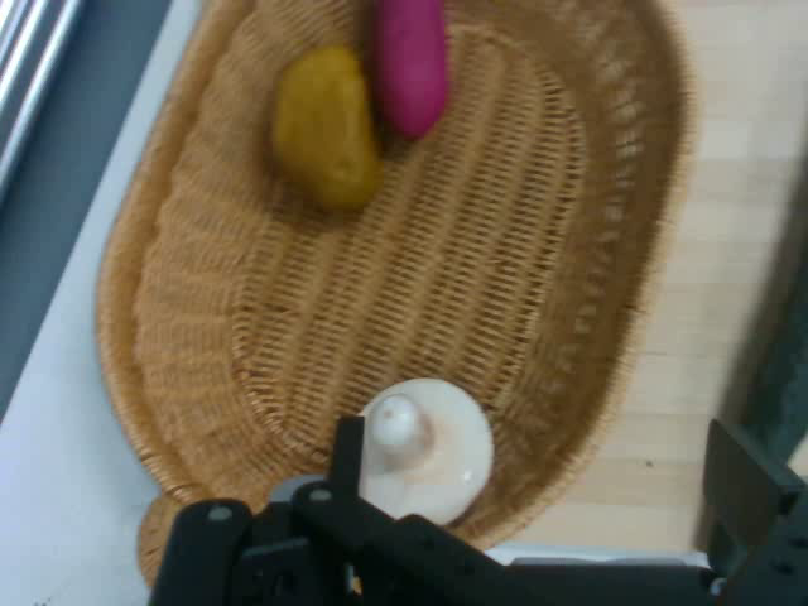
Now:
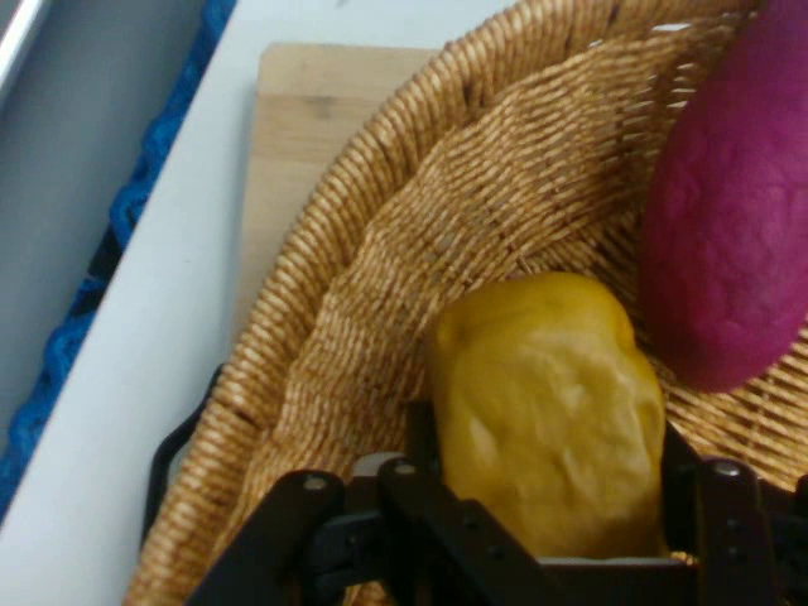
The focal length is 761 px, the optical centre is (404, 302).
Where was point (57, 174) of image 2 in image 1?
[105, 89]
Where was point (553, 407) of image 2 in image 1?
[309, 89]
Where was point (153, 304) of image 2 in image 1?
[155, 111]
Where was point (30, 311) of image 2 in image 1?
[93, 183]
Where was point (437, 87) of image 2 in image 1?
out of view
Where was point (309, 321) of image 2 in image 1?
[211, 70]
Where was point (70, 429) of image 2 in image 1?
[115, 177]
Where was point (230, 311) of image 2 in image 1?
hidden
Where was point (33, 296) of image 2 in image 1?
[94, 173]
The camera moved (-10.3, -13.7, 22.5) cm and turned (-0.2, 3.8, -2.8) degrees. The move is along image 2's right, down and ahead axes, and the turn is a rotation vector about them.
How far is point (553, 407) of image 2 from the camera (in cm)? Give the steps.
In image 1: (309, 89)
Lens distortion: small
Corrected for the turn = (309, 89) rotated by (0.2, -3.8, 2.8) degrees = (268, 78)
Disparity in y = 78 - 407 = -329 px
Pixels from centre = 78 - 302 = -224 px
Depth = (focal length * move down - pixels from centre * move ahead) / disparity = (761 * (-13.7) - (-224) * 22.5) / (-329) = (-10425.7 - (-5040)) / (-329) = -5385.7 / (-329) = 16.4 cm
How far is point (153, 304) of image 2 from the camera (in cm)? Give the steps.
In image 1: (155, 111)
Lens distortion: small
Corrected for the turn = (155, 111) rotated by (0.2, -3.8, 2.8) degrees = (108, 90)
Disparity in y = 90 - 304 = -214 px
Pixels from centre = 90 - 302 = -212 px
Depth = (focal length * move down - pixels from centre * move ahead) / disparity = (761 * (-13.7) - (-212) * 22.5) / (-214) = (-10425.7 - (-4770)) / (-214) = -5655.7 / (-214) = 26.4 cm
